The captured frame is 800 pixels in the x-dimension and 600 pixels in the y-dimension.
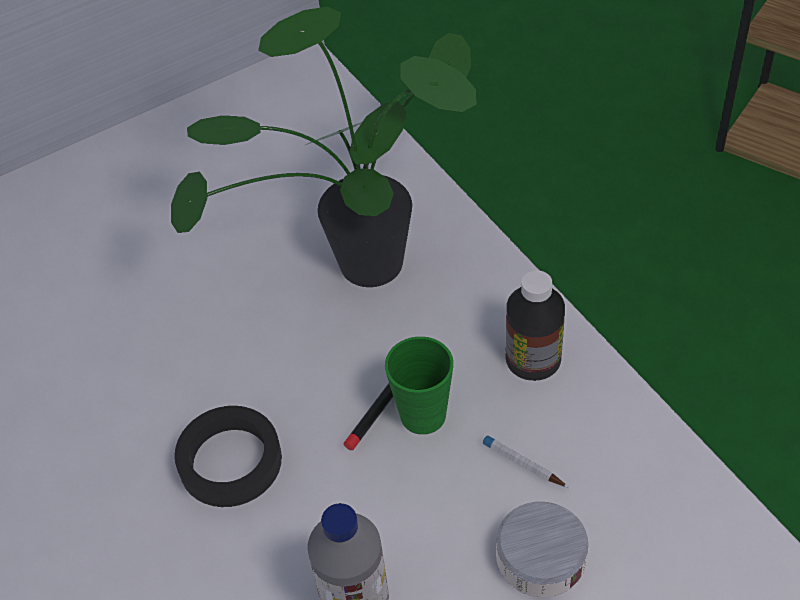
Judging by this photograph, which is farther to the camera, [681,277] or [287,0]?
[681,277]

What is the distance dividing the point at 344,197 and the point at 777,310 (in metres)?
1.15

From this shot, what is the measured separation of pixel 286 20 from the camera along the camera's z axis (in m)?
1.13

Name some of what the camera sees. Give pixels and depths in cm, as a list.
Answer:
- can (541, 549): 111.1 cm
- cup (420, 373): 123.7 cm

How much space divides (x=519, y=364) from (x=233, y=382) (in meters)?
0.30

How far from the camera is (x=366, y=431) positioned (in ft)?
4.05

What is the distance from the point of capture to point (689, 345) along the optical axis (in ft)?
6.90

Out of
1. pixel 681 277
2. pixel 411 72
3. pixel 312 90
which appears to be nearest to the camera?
pixel 411 72

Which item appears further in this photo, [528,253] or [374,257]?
[528,253]

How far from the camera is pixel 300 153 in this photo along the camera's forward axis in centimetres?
150.7

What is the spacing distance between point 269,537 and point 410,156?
0.54 m

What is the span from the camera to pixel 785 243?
2.23 m

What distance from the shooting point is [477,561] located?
114.6 cm

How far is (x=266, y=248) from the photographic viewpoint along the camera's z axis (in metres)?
1.41

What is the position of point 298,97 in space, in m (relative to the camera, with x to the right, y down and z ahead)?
(-0.132, -0.263, 1.573)

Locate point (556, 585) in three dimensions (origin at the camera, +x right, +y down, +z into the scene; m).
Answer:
(0.142, 0.259, 1.098)

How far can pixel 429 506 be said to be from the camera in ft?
3.89

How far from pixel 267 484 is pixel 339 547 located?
20.3 cm
